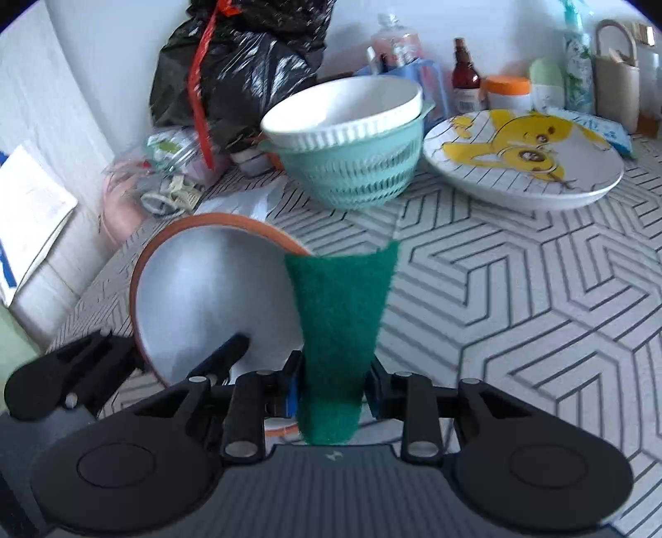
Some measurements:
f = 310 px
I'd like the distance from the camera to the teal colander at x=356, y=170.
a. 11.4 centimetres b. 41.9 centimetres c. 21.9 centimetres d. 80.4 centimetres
c.
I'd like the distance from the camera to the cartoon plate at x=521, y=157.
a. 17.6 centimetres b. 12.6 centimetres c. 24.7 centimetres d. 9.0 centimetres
c.
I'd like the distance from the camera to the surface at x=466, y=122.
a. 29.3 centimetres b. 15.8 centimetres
a.
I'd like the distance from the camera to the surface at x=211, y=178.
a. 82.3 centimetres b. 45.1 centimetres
b.
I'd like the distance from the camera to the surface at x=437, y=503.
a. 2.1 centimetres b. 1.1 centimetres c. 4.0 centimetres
c.
